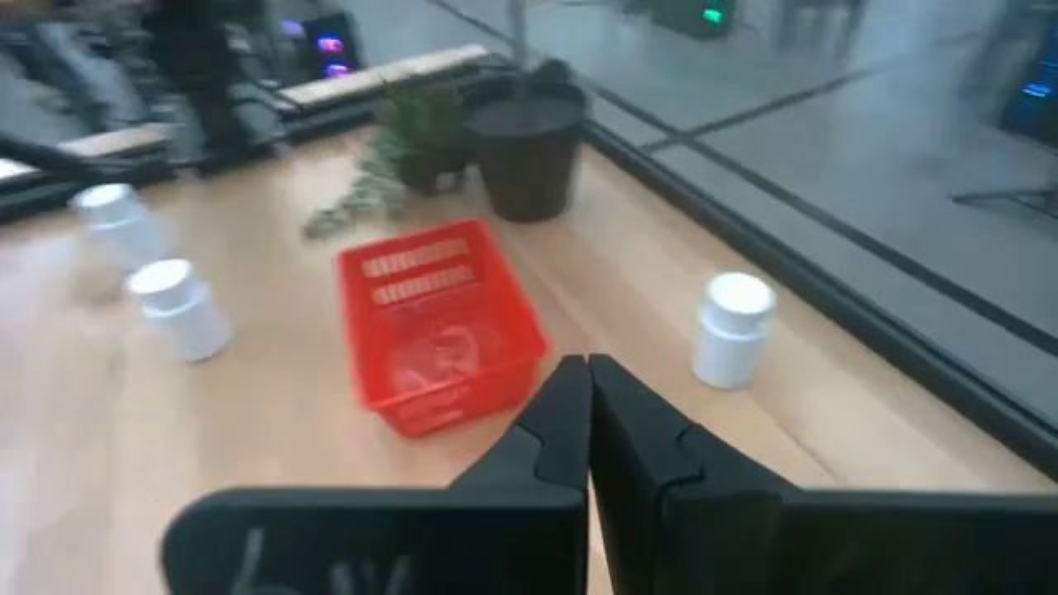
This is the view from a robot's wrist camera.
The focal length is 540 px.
- Give me the width of the white cap located at column 739, row 306, please.
- about 0.036 metres
